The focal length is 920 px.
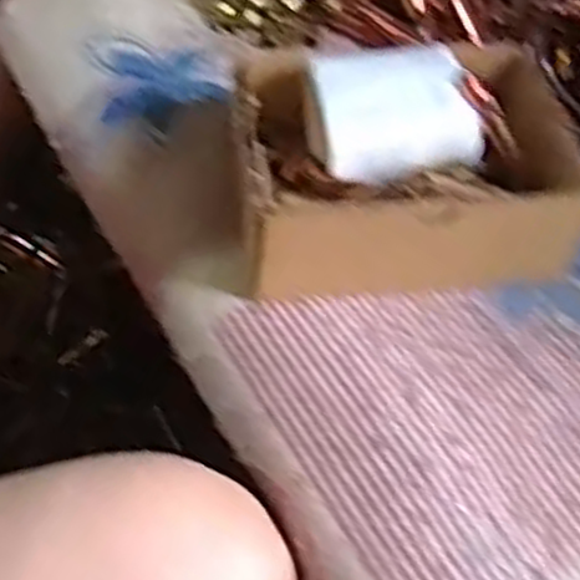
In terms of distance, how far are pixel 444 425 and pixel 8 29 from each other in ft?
1.432

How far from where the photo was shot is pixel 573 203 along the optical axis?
483 millimetres

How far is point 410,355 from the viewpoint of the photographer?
49.5 centimetres

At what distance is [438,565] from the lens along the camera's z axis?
0.428m

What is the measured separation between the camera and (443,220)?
47.0 cm

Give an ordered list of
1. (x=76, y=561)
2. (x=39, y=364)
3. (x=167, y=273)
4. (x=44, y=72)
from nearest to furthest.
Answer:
1. (x=76, y=561)
2. (x=167, y=273)
3. (x=44, y=72)
4. (x=39, y=364)

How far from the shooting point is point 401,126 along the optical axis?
1.645ft

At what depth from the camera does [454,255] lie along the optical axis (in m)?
0.483

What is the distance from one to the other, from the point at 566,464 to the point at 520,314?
0.089 meters

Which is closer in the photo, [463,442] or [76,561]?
[76,561]

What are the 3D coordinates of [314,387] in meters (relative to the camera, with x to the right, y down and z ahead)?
(0.012, 0.050, 0.477)

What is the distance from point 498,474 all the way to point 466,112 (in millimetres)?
193

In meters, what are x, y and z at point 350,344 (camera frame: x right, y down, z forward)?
(0.032, 0.028, 0.488)

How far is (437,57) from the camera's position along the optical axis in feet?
1.666

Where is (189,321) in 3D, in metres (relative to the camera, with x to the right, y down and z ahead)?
(-0.057, 0.018, 0.521)

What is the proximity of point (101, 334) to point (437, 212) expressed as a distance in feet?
2.059

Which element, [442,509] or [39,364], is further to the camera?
[39,364]

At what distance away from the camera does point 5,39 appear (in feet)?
2.173

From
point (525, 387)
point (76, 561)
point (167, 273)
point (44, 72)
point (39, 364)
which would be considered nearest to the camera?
point (76, 561)

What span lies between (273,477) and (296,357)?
62mm

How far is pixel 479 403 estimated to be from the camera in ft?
1.577

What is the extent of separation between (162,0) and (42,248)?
449 millimetres
